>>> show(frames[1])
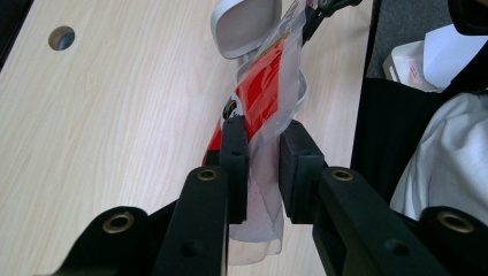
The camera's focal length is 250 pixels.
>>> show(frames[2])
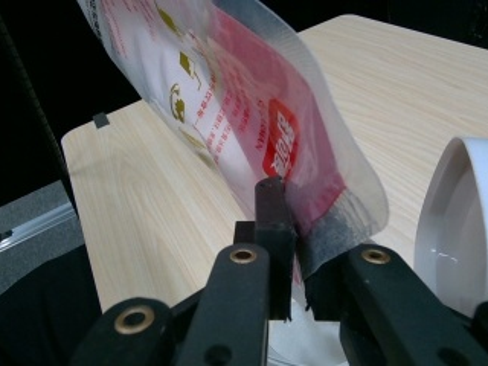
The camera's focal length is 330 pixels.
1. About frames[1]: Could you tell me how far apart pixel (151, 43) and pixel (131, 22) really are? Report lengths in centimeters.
5.8
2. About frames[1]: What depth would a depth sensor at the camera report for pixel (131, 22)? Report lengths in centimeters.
43.5
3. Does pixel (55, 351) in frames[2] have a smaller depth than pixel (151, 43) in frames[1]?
yes
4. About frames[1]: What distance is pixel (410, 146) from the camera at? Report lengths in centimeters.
41.7
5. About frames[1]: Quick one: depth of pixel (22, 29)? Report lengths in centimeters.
44.6
